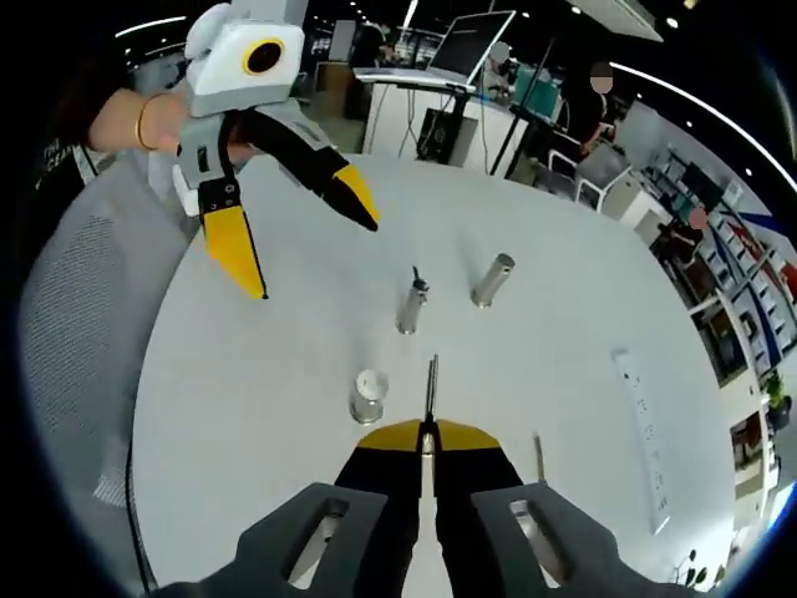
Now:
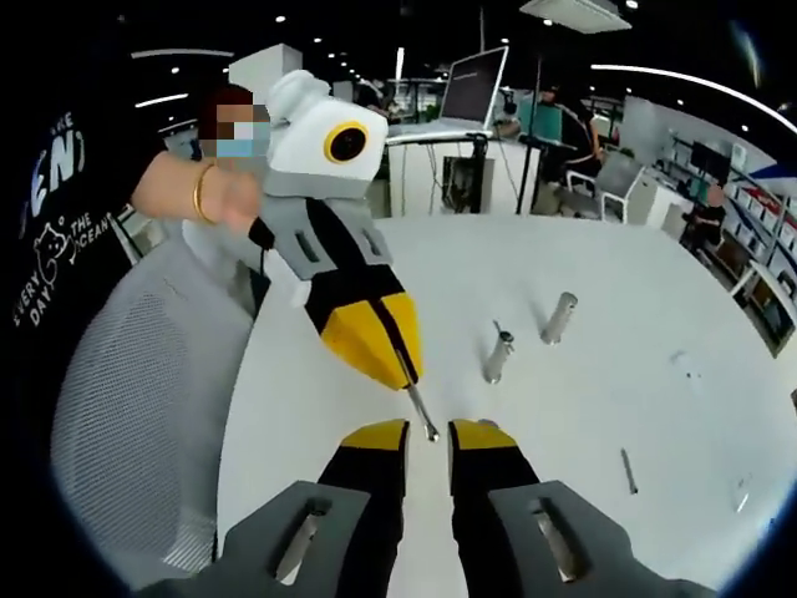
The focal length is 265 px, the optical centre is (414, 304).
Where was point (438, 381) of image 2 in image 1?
[349, 322]
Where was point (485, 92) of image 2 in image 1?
[477, 49]
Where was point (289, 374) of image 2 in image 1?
[209, 298]
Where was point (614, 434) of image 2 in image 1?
[530, 415]
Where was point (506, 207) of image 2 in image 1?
[477, 167]
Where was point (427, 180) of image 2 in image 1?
[401, 124]
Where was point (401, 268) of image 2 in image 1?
hidden
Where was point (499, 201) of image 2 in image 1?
[473, 162]
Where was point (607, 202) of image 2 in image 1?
[584, 189]
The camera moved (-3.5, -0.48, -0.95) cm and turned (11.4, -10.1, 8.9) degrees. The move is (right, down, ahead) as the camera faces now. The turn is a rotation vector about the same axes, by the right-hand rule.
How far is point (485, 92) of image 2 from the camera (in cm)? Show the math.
Match in image 1: (477, 49)
Lens distortion: too large to triangulate
Depth by eye: about 46.8 cm
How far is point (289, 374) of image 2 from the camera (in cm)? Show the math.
Match in image 1: (209, 298)
Lens distortion: too large to triangulate
Depth by eye: about 25.0 cm
